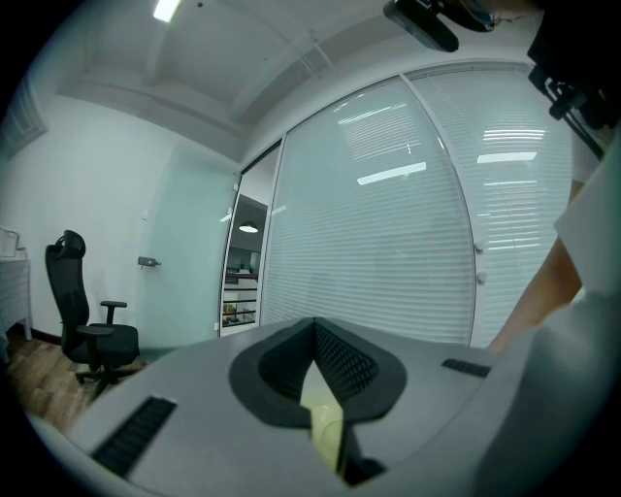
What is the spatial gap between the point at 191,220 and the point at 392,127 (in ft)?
5.954

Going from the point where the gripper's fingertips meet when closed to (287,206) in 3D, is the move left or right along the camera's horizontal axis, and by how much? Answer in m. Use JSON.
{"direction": "left", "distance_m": 0.157}

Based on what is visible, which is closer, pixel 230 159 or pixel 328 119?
pixel 328 119

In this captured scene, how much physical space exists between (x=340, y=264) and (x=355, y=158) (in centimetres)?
53.1

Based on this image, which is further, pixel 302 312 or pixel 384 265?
pixel 302 312

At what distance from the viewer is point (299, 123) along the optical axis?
1041 millimetres

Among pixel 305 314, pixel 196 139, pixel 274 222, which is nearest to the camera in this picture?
pixel 305 314

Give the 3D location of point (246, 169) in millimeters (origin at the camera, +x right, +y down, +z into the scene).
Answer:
(-806, -978, 1625)

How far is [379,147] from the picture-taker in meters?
0.581

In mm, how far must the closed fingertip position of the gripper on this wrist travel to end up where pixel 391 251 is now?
480

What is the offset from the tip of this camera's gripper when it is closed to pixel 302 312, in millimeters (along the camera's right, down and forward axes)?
(-53, 268, 578)

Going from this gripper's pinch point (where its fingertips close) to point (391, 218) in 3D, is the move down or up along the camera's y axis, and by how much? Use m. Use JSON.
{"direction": "up", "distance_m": 0.162}

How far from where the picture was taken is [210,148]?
138.5 centimetres

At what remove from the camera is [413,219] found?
461 millimetres

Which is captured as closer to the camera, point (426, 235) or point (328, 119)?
point (426, 235)

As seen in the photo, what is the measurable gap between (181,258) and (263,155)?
53.92 inches

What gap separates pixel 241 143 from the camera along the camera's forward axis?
5.598 ft

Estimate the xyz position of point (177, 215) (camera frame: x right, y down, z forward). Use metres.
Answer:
(-1.342, -0.314, 1.147)

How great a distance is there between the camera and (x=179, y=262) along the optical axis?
115.4 cm

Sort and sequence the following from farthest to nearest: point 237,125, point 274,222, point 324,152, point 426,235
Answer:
point 237,125
point 274,222
point 324,152
point 426,235

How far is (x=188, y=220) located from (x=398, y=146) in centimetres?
180.6

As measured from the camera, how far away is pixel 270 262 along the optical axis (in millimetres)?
901

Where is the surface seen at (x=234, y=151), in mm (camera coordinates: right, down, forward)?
(-1041, -1292, 1644)

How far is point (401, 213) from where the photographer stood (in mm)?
493

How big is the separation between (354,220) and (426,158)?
1.321 ft

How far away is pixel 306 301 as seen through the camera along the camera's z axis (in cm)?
68.5

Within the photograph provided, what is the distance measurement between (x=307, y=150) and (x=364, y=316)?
103.3 centimetres
